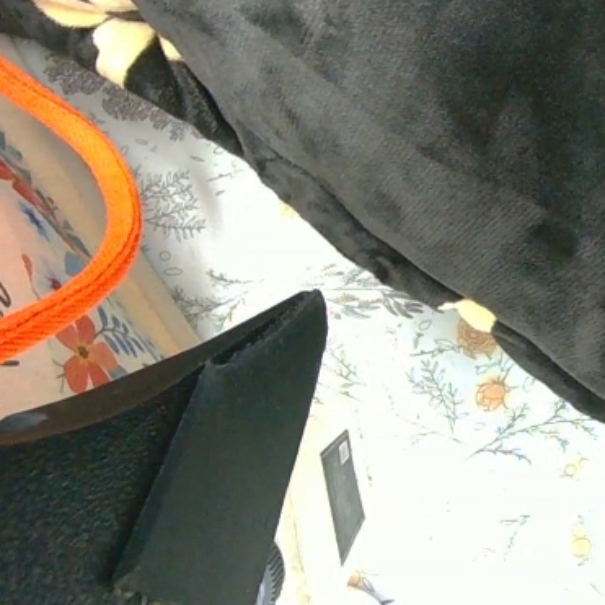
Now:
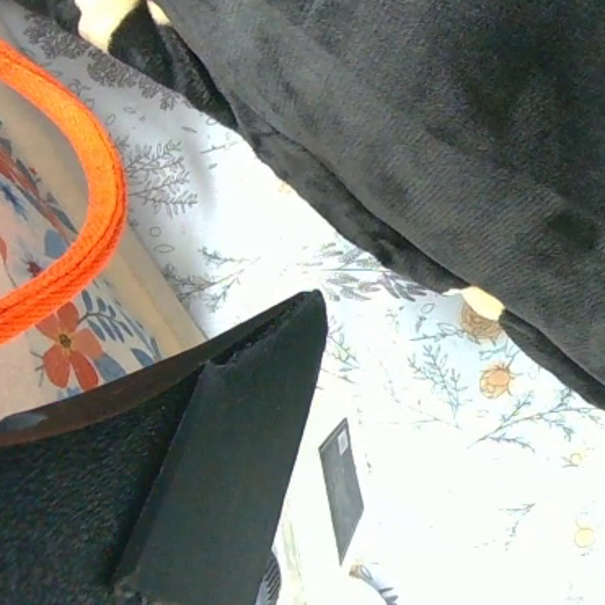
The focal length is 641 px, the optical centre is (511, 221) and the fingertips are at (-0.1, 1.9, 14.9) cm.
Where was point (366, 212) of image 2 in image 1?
[363, 231]
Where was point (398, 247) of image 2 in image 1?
[395, 263]
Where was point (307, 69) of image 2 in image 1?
[307, 96]
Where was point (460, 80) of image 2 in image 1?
[445, 102]
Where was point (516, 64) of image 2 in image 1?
[495, 87]
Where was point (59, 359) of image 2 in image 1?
[78, 369]
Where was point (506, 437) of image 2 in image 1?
[502, 449]
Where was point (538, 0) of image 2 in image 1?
[513, 29]
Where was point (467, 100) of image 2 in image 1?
[452, 120]
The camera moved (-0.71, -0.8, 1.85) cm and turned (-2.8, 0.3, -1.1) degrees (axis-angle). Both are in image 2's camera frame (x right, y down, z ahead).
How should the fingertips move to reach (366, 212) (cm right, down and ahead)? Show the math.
Match in image 1: (363, 231)
Lens distortion: small
With the camera's turn undone = (363, 231) rotated by (2.8, -0.3, 1.1) degrees = (360, 197)
Parallax in y = 197 − 212 = -15 px
Pixels from centre = 197 − 221 = -24 px
Depth = (focal length × move down − pixels from centre × move ahead) / parallax = (641 × (-0.8) − (-24) × 1.85) / (-15) = (-512.8 − (-44.4)) / (-15) = -468.4 / (-15) = 31.2 cm
Right of the camera = (x − centre x) × depth / focal length = (366 − 511) × 31.2 / 641 = -7.1 cm
Down from the camera = (y − centre y) × depth / focal length = (212 − 221) × 31.2 / 641 = -0.4 cm
Offset = (right, down, depth) − fingertips = (-7.1, -0.4, 31.2) − (-0.1, 1.9, 14.9) = (-7.0, -2.3, 16.3) cm
Between the fingers? no
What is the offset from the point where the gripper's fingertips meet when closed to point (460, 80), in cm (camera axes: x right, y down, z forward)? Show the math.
Match in image 1: (445, 102)
Lens distortion: small, but the point shifts too little to triangulate reliably
Depth by eye ≈ 20.5 cm
Right of the camera = (x − centre x) × depth / focal length = (460 − 511) × 20.5 / 641 = -1.6 cm
Down from the camera = (y − centre y) × depth / focal length = (80 − 221) × 20.5 / 641 = -4.5 cm
Offset = (right, down, depth) − fingertips = (-1.6, -4.5, 20.5) − (-0.1, 1.9, 14.9) = (-1.5, -6.4, 5.6) cm
Between the fingers? no
